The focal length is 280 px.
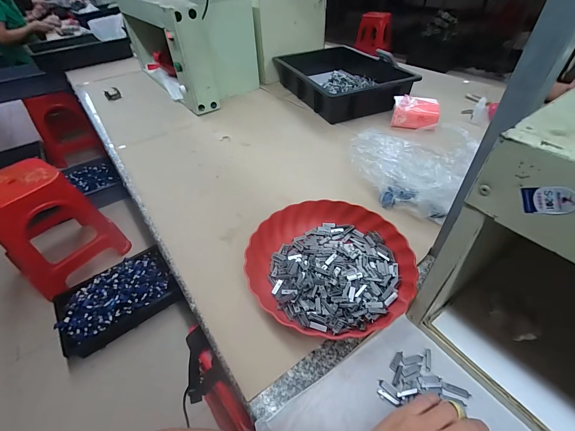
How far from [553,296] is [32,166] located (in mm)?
1686

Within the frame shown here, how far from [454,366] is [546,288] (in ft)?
0.557

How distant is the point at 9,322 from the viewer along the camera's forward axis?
3.789ft

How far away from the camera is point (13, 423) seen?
96.3cm

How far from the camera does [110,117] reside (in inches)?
39.64

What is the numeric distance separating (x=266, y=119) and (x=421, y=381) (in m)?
0.765

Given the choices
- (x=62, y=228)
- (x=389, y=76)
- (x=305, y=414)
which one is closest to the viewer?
(x=305, y=414)

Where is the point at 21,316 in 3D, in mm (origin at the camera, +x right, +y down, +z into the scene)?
(-1133, 429, 1180)

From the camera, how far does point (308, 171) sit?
25.73 inches

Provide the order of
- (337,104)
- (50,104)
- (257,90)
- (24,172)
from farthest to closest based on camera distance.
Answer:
(50,104) > (24,172) > (257,90) > (337,104)

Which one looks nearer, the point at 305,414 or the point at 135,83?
the point at 305,414

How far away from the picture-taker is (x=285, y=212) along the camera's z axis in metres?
0.493

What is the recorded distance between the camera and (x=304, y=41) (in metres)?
1.076

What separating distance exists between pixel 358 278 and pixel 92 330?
3.617 ft

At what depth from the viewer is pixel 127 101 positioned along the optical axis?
106.8 centimetres

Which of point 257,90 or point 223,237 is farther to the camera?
point 257,90

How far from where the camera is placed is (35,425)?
961 millimetres

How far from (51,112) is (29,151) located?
370 mm

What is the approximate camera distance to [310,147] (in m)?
0.718

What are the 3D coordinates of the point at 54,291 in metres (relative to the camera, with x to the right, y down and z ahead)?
(-1.007, 0.330, 1.197)

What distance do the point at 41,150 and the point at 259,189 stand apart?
2.264m

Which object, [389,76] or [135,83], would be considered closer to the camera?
[389,76]

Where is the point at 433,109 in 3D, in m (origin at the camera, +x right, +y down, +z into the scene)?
(0.391, -0.285, 0.741)
